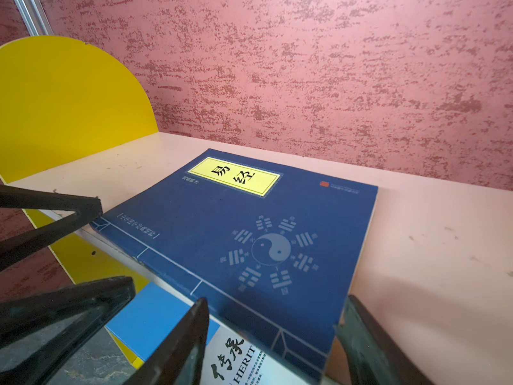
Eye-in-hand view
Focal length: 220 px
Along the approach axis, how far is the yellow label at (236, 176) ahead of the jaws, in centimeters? 12.4 cm
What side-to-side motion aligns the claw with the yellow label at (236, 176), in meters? Left by 0.036 m
